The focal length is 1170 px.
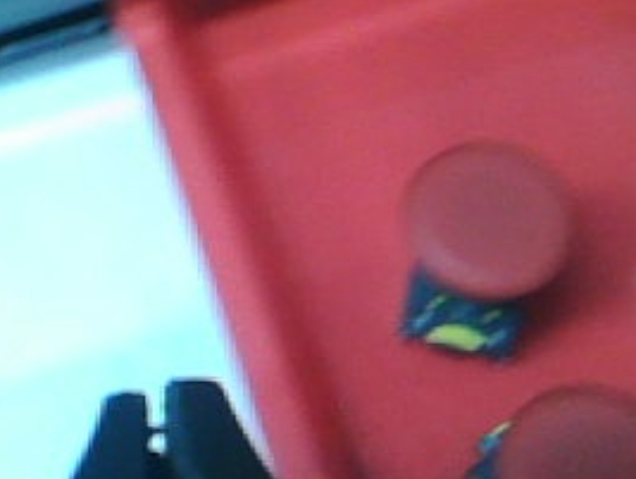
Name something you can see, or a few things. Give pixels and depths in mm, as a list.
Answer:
- red tray [541, 44]: 373 mm

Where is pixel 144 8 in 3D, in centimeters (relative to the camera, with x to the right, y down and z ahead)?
(-5.2, -7.0, 34.9)

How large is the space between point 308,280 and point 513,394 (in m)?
0.064

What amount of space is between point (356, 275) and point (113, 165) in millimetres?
84

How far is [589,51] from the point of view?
37.2cm

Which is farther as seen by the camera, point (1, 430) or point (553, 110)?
point (553, 110)

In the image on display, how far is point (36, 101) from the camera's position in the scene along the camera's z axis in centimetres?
37.4

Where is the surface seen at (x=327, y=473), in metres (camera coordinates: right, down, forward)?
(0.002, 0.059, 0.306)

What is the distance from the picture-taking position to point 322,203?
358mm

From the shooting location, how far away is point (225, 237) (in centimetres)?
32.5

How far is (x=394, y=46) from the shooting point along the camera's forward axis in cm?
37.5

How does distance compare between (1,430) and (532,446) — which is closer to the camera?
(532,446)

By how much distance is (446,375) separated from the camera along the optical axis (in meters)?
0.341

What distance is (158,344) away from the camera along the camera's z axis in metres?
0.348

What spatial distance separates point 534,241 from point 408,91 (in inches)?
4.22

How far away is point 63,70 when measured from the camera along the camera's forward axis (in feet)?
1.239

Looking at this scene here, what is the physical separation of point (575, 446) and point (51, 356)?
0.523 ft

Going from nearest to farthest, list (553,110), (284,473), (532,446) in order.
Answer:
(532,446) < (284,473) < (553,110)
